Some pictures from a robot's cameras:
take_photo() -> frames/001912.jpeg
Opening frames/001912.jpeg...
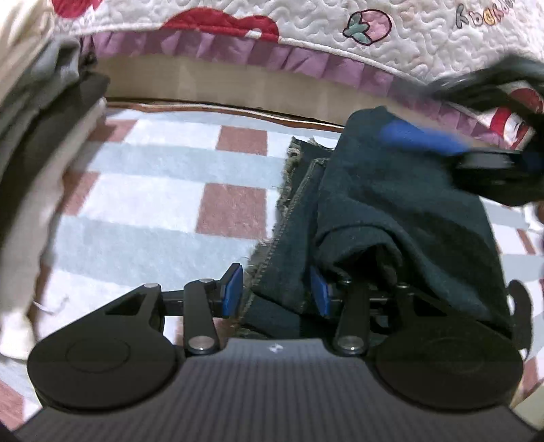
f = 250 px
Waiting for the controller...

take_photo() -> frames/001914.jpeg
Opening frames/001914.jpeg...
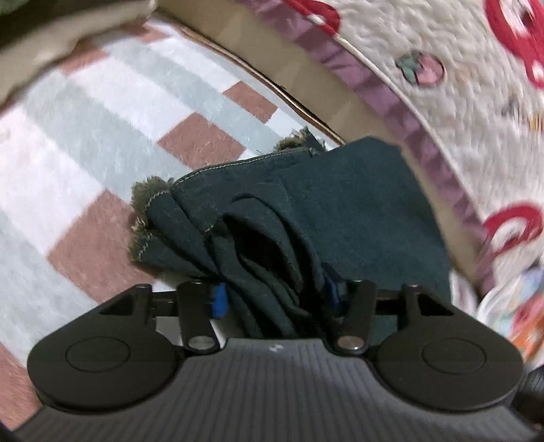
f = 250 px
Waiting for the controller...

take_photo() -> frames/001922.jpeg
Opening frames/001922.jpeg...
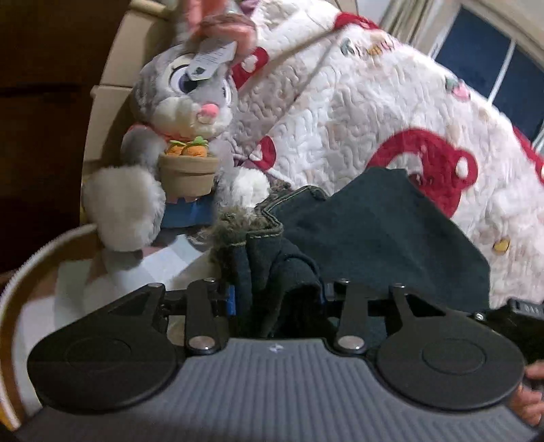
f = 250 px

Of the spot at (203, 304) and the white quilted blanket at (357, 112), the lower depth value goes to the spot at (203, 304).
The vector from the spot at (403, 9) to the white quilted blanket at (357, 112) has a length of 76.4 inches.
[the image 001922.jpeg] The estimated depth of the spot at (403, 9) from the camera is 54.5 inches.
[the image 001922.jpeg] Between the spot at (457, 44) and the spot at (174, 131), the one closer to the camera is the spot at (174, 131).
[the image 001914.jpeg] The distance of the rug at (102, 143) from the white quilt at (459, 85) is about 19.3 inches.
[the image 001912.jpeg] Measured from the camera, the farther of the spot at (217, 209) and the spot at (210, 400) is the spot at (217, 209).
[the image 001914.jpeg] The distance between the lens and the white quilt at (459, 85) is 11.6 inches.
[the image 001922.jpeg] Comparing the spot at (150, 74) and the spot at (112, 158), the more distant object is the spot at (112, 158).
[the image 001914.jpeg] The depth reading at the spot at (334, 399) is 1.7 inches.
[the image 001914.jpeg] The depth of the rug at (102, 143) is 7.1 inches.
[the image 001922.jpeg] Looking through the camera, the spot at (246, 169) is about 17.5 inches away.
